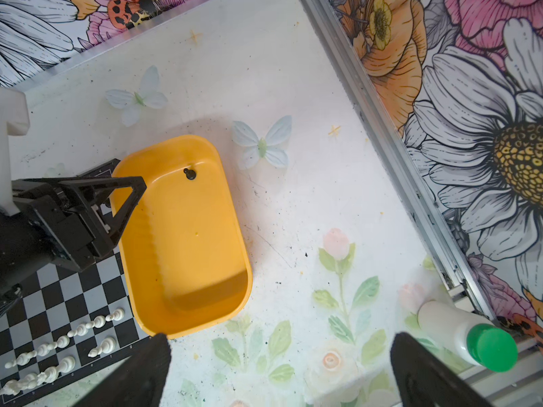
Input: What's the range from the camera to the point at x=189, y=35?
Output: Roughly 44.5 cm
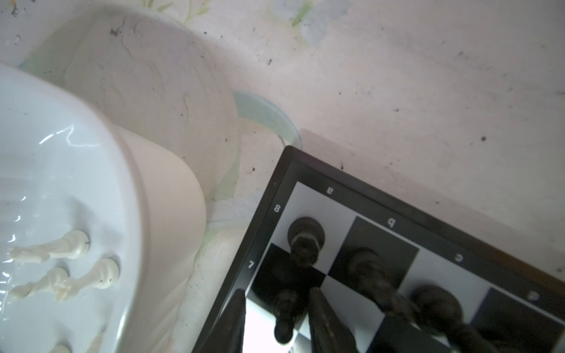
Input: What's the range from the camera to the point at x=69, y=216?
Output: Roughly 14.2 cm
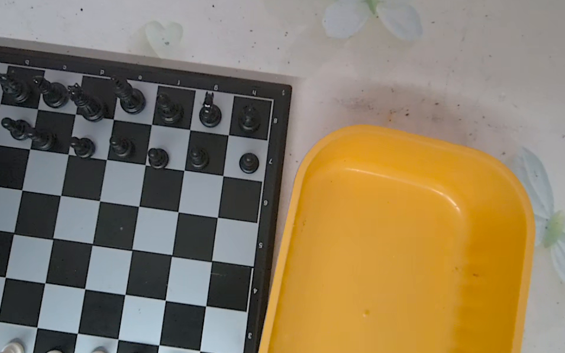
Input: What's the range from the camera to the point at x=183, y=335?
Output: Roughly 29.7 cm
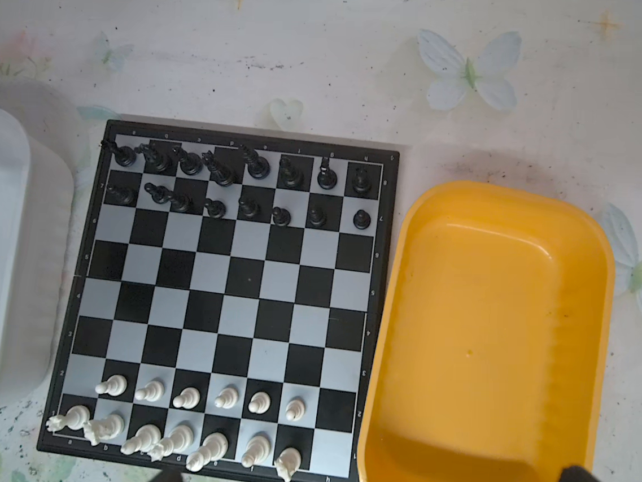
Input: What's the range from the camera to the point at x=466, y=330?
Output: Roughly 32.3 cm
